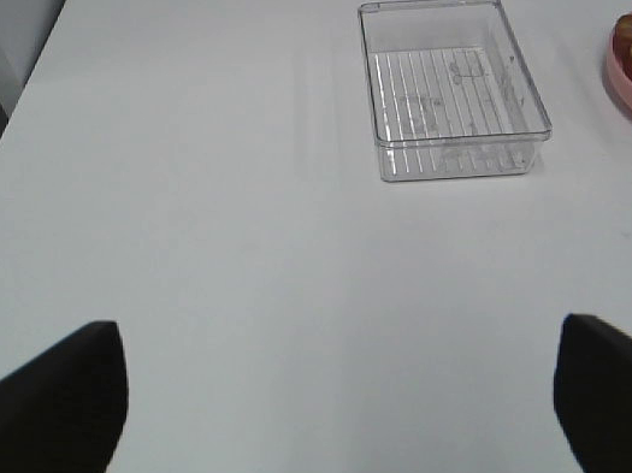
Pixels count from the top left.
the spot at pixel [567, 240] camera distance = 0.43 meters
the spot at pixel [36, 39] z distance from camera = 0.61 meters
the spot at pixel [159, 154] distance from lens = 0.51 meters
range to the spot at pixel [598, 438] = 0.11 meters
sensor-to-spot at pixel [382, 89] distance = 0.55 meters
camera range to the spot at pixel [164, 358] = 0.39 meters
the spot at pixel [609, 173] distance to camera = 0.47 meters
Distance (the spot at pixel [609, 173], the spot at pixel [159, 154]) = 0.37 meters
